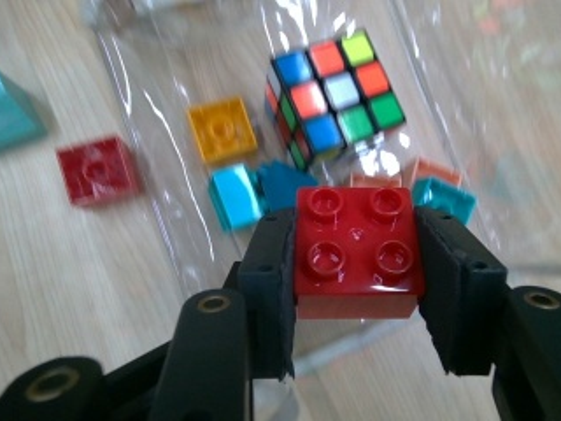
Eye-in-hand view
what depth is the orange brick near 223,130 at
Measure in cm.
22

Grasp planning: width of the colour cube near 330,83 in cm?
7

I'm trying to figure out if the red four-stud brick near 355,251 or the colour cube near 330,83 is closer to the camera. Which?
red four-stud brick

